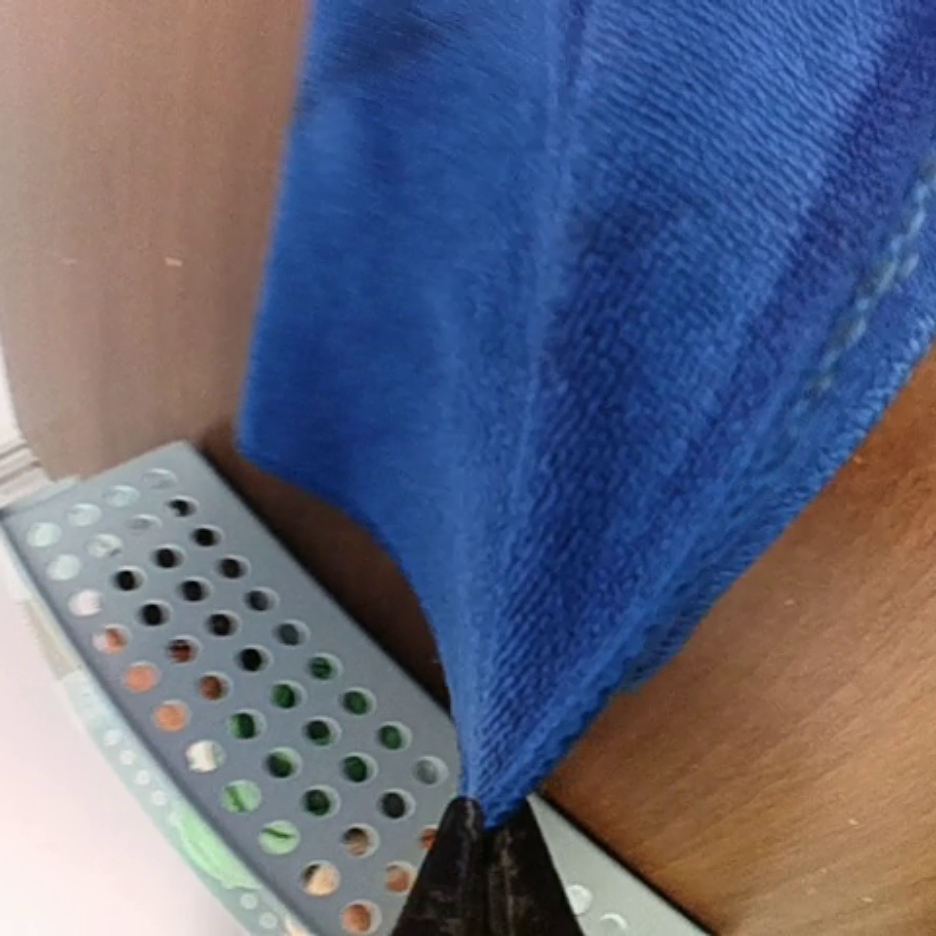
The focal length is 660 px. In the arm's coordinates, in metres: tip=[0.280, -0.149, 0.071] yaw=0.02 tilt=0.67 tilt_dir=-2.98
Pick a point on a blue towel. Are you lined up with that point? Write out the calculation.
Blue towel: pixel (617, 258)
Going straight down, the gripper lands at: (661, 630)
Error right in the picture: about -0.014 m
Error up in the picture: about 0.075 m
Picture right, in the arm's axes = (cos(yaw), sin(yaw)) = (cos(0.02), sin(0.02)) = (1.000, 0.020)
Picture up, in the arm's axes = (-sin(yaw), cos(yaw)) = (-0.020, 1.000)
Move = error right * picture right + error up * picture up = -0.014 * (1.000, 0.020) + 0.075 * (-0.020, 1.000) = (-0.015, 0.075) m
Target = tip + move = (0.280, -0.149) + (-0.015, 0.075) = (0.265, -0.074) m
Length of the move = sqrt((-0.015)^2 + 0.075^2) = 0.076 m
Lined up (within 0.02 m)? 0.076 >= 0.02, so no
